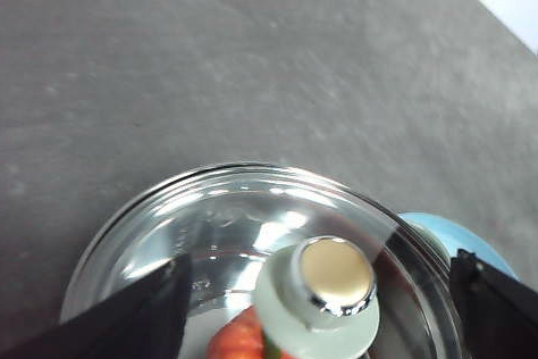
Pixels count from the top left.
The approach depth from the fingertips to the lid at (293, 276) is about 9.8 cm.
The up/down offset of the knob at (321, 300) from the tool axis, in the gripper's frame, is 7.3 cm down.
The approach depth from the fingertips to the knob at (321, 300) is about 8.9 cm.
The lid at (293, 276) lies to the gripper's left.
